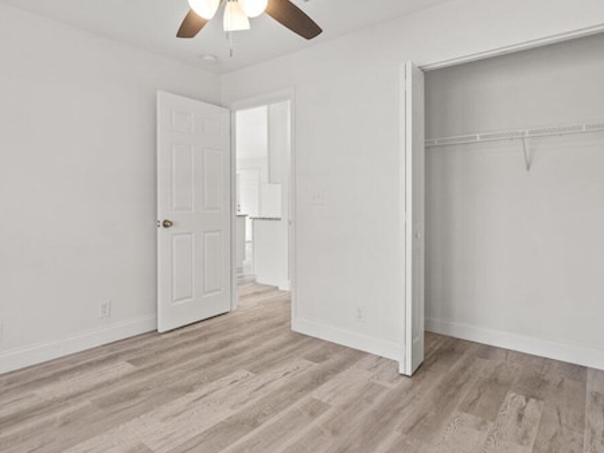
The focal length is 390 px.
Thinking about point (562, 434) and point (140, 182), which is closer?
point (562, 434)

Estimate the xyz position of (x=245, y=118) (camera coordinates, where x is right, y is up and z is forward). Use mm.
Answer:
(-1204, 2292, 8196)

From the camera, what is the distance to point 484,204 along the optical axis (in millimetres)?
3348

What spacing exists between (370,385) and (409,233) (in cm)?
104

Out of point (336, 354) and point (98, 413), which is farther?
point (336, 354)

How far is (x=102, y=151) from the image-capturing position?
327 centimetres

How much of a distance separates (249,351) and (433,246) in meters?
1.90

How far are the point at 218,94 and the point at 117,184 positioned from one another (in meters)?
1.54

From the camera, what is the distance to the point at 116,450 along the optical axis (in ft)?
6.27

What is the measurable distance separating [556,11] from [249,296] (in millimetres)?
4081

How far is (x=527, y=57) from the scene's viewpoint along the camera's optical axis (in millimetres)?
3055

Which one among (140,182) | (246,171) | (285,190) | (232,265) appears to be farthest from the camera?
(246,171)

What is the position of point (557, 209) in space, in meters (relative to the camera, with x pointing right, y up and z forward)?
(1.95, 0.14, 3.01)

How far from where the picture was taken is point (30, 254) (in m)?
2.88

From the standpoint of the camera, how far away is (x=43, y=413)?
88.3 inches

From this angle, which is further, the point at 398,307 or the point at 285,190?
the point at 285,190

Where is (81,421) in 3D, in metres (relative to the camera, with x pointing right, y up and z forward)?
(-1.22, -1.08, 2.16)

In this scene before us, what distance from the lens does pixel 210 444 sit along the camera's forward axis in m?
1.97

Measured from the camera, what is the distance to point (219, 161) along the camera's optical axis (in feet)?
13.3

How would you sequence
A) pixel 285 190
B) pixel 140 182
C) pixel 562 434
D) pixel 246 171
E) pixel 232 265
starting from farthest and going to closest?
pixel 246 171
pixel 285 190
pixel 232 265
pixel 140 182
pixel 562 434

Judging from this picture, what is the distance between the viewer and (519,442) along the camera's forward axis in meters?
2.00

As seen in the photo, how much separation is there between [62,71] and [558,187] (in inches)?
155

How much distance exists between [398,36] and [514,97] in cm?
106
